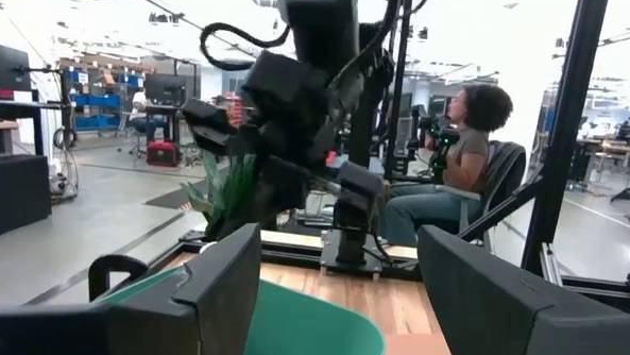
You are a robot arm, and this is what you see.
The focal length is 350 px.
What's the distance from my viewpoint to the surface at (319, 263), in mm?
~719 millimetres
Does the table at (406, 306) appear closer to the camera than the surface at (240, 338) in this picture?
no
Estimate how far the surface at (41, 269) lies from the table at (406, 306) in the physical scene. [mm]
~2574 millimetres
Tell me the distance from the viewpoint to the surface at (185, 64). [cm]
~517.4 centimetres
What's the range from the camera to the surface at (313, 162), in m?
~0.283 metres
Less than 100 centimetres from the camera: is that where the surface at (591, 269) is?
no
